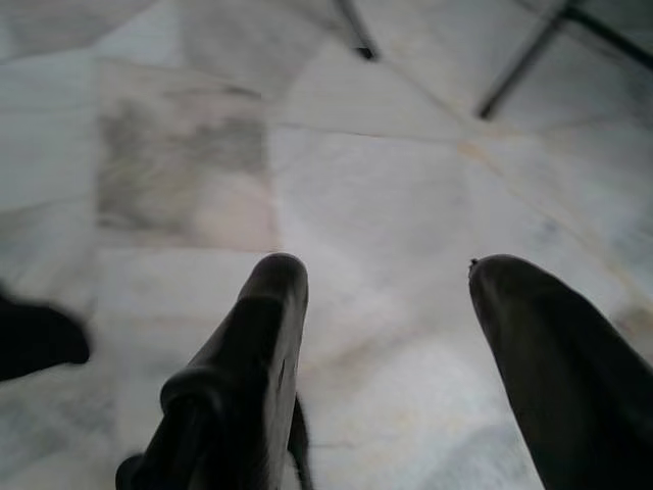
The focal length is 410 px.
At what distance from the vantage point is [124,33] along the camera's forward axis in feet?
2.730

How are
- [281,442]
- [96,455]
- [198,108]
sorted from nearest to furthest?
[281,442] < [96,455] < [198,108]

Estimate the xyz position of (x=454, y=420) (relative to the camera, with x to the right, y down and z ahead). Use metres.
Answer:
(0.188, 0.263, 0.610)

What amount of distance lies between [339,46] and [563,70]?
445 millimetres

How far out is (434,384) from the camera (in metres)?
0.624

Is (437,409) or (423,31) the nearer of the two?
(437,409)

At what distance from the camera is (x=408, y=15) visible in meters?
0.823

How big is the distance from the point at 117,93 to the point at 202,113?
181 mm

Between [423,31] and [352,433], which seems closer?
[352,433]

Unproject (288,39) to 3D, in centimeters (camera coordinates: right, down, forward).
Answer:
(-7.5, -39.6, 81.3)

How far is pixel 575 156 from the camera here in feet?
2.587

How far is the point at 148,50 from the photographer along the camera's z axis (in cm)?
82.0

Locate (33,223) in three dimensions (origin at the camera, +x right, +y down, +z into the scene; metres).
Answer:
(-0.539, -0.033, 0.762)

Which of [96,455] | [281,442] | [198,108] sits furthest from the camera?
[198,108]

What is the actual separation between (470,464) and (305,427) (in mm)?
242

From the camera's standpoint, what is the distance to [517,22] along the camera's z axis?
0.817 meters

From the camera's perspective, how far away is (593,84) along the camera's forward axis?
2.679 ft

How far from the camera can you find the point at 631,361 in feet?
0.203

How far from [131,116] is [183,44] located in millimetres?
178

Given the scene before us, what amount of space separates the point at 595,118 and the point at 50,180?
1.053 meters

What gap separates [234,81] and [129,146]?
23.3 cm

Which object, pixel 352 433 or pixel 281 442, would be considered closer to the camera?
pixel 281 442

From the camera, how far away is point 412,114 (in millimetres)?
781
